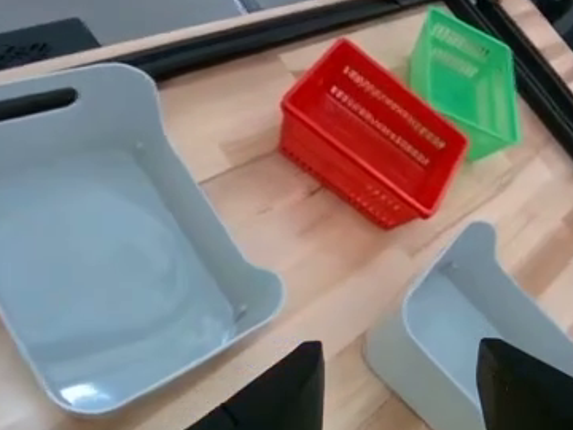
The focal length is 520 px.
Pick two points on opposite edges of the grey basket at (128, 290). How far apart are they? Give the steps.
Actual span ≈ 20.1 cm
Edges: (11, 83), (183, 372)
Apparent span = sqrt((183 - 11)^2 + (372 - 83)^2) = 336 px
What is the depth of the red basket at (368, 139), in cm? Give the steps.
Actual span ≈ 11.8 cm
Edges: (331, 190), (408, 91)
Apparent span = sqrt((408 - 331)^2 + (190 - 91)^2) = 125 px
Depth = focal length * actual span / apparent span = 520 * 11.8 / 125 = 49.1 cm
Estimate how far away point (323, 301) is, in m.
0.421
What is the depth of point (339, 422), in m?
0.385
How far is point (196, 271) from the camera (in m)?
0.377
